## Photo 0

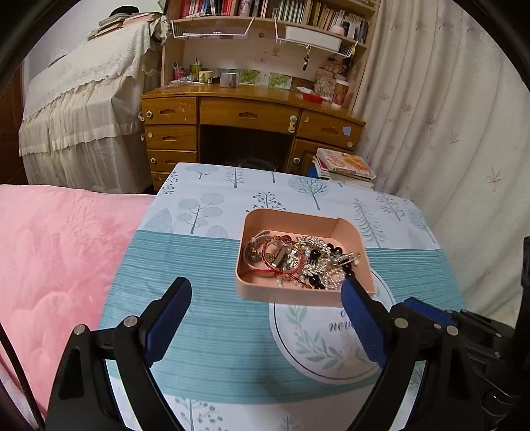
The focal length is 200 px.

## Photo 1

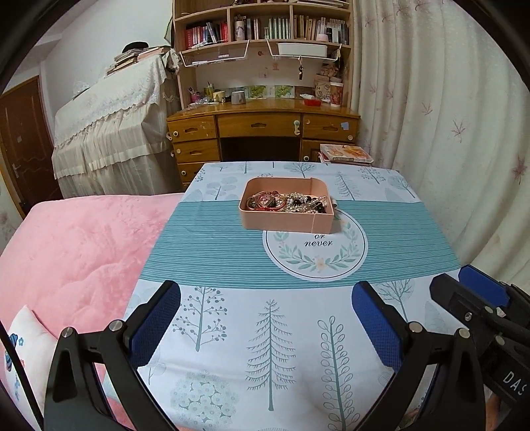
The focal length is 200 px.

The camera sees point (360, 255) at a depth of 0.339 m.
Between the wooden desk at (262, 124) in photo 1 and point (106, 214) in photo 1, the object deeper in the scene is the wooden desk at (262, 124) in photo 1.
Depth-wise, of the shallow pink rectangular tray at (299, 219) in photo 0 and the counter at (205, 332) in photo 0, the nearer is the counter.
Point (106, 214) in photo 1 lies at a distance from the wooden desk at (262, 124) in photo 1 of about 0.935 m.
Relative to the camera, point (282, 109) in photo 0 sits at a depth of 0.855 m.
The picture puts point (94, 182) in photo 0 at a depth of 1.017 m.
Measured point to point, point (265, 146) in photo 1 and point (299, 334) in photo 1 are 1.425 m apart.
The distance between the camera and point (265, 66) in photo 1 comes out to 1.222 m.
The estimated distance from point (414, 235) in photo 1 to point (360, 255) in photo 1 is 0.164 m.
